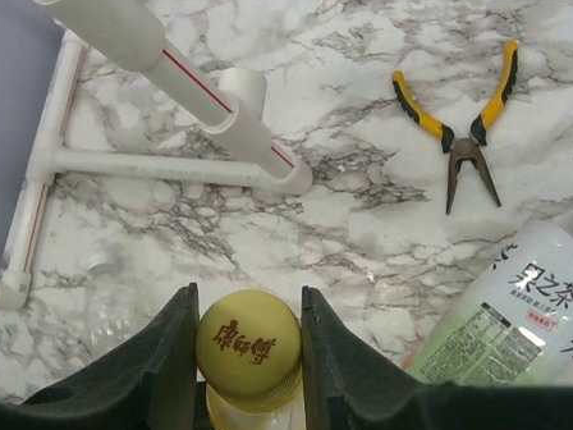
Q1. hey which is further back, pixel 10,279 or pixel 466,142
A1. pixel 10,279

Q2. Where along the depth axis is pixel 247,200, counting from the camera in centimetres?
A2. 54.0

Q3. How far does pixel 404,239 lie from the point of view of this shot in centimetres?
A3. 46.3

Q4. Given pixel 349,382 and pixel 436,220, return the one closer to the camera.
A4. pixel 349,382

Q5. For this image, determine the depth of pixel 476,35. Measure in centimetres.
A5. 48.2

Q6. Based on this photo, what's the distance between pixel 466,142 and pixel 436,220 in centimetres?
A6. 7.3

Q7. I want to know how far pixel 247,200 is from pixel 476,35. Measure in centimetres.
A7. 27.6

